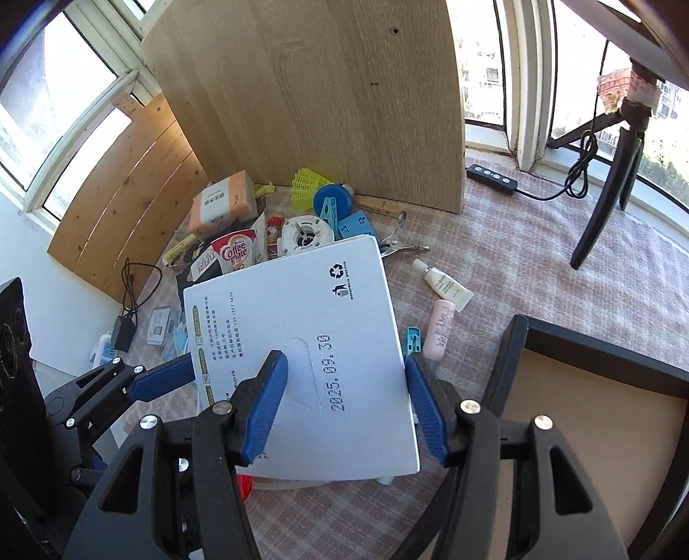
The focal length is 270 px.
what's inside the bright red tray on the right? The tray on the right isn't red, it has a black rim and a tan bottom, and it looks empty.
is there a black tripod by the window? Yes, a black tripod stands near the window on the right.
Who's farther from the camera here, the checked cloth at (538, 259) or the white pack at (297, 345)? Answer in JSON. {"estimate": "checked cloth"}
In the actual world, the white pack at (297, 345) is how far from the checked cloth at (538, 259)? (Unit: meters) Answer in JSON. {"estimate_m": 0.249}
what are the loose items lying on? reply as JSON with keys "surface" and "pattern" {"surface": "cloth", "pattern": "checked"}
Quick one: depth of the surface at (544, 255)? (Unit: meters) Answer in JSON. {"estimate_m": 0.217}
